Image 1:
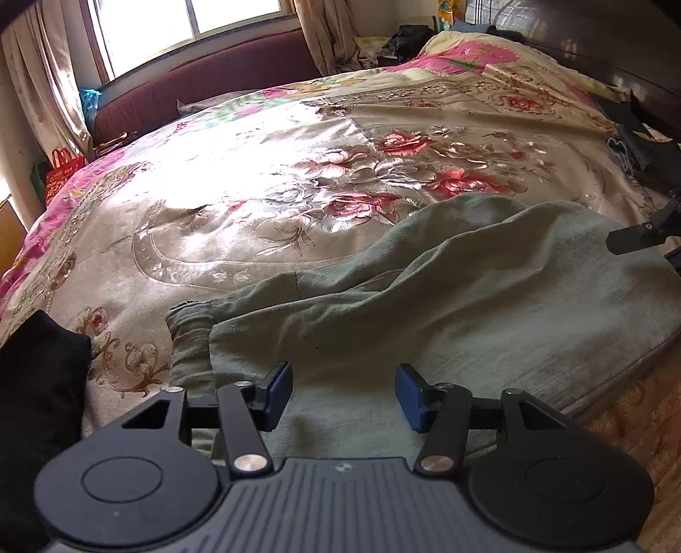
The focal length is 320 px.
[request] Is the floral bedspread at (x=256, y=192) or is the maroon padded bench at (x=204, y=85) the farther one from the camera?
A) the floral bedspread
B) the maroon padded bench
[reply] B
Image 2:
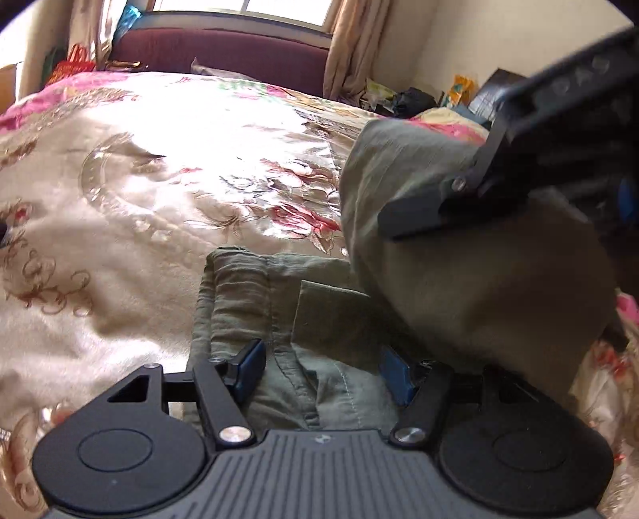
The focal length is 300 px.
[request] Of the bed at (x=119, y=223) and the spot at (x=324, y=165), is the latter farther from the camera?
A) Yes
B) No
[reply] A
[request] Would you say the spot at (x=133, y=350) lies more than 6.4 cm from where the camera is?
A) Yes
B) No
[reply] A
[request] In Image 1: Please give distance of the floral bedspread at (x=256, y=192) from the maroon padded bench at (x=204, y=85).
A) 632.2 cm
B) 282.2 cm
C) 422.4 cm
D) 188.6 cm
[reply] D
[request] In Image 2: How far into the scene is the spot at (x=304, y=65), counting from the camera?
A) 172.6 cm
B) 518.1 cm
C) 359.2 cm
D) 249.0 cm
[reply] A
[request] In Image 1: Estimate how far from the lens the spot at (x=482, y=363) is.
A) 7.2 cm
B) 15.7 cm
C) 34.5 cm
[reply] B
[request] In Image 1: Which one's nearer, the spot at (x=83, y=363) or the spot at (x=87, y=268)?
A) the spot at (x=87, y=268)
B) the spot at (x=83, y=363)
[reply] B
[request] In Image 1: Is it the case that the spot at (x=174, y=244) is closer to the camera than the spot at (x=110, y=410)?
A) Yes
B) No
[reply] B
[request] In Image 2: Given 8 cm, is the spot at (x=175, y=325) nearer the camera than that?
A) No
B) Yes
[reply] A
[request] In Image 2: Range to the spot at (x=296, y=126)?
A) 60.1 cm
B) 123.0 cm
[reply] A
